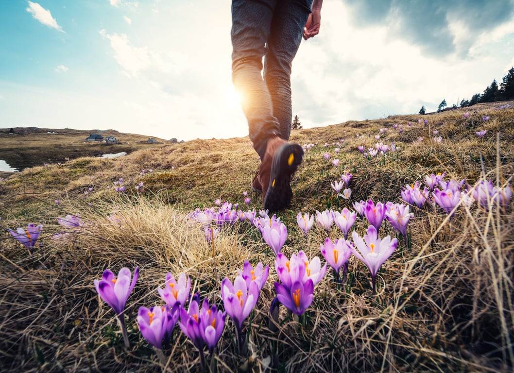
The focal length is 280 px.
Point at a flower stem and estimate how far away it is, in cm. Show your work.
Position in the image: (124, 330)
Opposite edges: (120, 313), (128, 347)
Apparent size = √((128 - 120)² + (347 - 313)²) = 35 px
Physical size ≈ 3.2 cm
Depth = focal length × physical size / apparent size = 280 × 3.2 / 35 = 25.6 cm
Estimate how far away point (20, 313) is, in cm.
28.2
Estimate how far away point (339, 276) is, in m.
0.305
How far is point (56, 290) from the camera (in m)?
0.308
